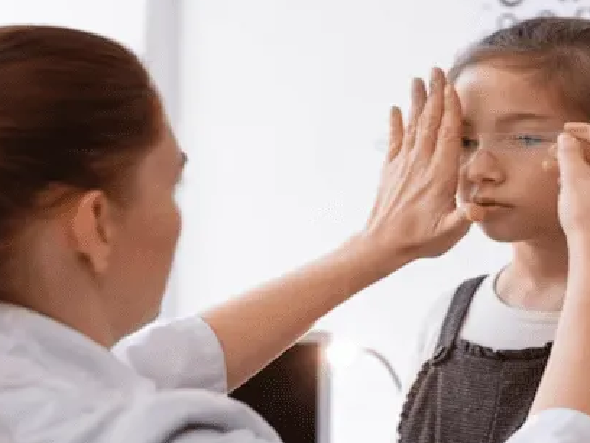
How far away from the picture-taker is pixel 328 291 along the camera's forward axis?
3.85ft

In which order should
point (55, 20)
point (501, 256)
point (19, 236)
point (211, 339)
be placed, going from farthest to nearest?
point (55, 20) > point (501, 256) > point (211, 339) > point (19, 236)

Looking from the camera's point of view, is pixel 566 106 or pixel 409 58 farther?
pixel 409 58

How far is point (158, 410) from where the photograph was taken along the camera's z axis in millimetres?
763

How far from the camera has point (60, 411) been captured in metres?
0.77

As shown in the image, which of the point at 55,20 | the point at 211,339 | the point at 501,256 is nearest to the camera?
the point at 211,339

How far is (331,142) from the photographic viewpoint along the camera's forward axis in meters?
2.06

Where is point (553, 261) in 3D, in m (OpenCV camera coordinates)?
(0.25, 0.04, 1.27)

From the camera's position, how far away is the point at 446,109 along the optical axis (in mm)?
1181

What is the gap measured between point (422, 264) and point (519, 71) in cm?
77

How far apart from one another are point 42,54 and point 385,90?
1.22 metres

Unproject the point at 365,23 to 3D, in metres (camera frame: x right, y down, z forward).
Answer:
(0.11, -0.30, 2.03)

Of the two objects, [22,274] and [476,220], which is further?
[476,220]

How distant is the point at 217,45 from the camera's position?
86.6 inches

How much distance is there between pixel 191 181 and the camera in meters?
2.23

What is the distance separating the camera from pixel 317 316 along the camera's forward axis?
118 cm

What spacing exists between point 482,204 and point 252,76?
1.01 m

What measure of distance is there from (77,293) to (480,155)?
1.49 feet

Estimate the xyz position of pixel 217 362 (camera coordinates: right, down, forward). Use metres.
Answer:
(-0.07, 0.12, 1.15)

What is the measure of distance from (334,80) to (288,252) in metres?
0.28

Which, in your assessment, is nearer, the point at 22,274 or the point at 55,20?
the point at 22,274

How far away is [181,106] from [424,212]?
113 cm

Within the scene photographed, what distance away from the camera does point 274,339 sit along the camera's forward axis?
1.17m
